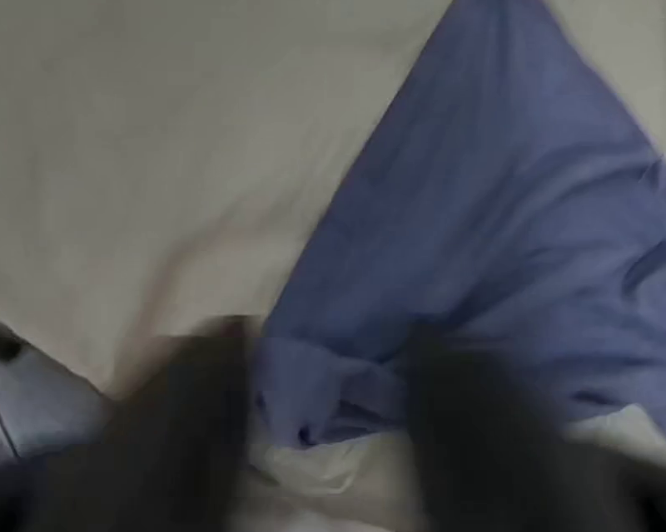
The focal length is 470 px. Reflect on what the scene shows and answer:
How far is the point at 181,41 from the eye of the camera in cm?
23.1

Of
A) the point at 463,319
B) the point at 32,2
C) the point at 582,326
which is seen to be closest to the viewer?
the point at 32,2

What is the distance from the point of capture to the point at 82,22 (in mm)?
204

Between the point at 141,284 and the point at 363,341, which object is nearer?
the point at 141,284

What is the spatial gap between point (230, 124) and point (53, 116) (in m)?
0.093

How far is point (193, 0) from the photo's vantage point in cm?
23.6

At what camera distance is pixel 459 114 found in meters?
0.321

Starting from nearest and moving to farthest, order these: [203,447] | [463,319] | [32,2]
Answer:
[203,447] < [32,2] < [463,319]

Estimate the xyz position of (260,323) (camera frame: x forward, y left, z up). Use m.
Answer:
(0.234, 0.035, -0.029)

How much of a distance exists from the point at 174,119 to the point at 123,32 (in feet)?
0.191

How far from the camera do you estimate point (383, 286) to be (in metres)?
0.271

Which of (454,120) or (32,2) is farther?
(454,120)

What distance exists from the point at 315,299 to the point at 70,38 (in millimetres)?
189

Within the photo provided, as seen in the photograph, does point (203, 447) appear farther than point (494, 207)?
No

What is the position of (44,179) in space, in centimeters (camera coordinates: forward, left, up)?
(19.2, 13.4, 3.2)

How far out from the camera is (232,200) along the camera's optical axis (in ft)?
0.773

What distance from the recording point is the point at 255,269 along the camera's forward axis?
0.237 meters

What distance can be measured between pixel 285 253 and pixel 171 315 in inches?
2.62

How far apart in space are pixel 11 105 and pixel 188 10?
4.53 inches

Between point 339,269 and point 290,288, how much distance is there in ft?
0.099

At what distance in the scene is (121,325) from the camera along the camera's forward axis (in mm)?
203

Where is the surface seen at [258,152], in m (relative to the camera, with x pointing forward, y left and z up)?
(0.246, 0.040, 0.060)

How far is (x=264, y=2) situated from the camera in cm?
25.8
